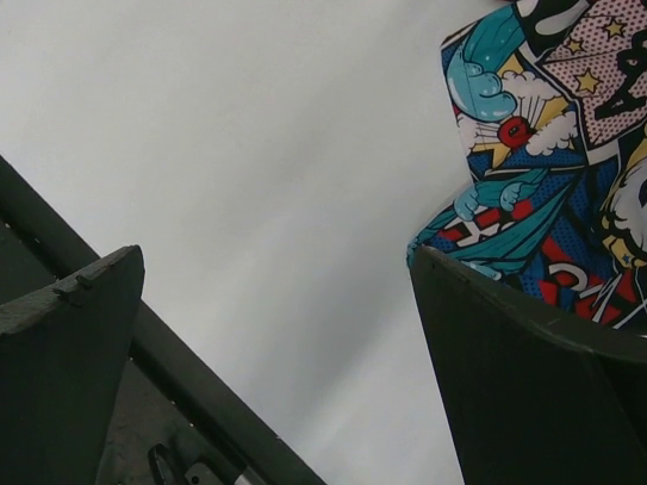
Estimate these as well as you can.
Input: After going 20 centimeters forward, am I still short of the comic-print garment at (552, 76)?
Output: Yes.
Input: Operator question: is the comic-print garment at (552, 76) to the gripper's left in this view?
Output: No.
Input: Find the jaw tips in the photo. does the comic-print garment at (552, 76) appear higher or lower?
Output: Higher.
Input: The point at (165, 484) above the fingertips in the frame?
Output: No.
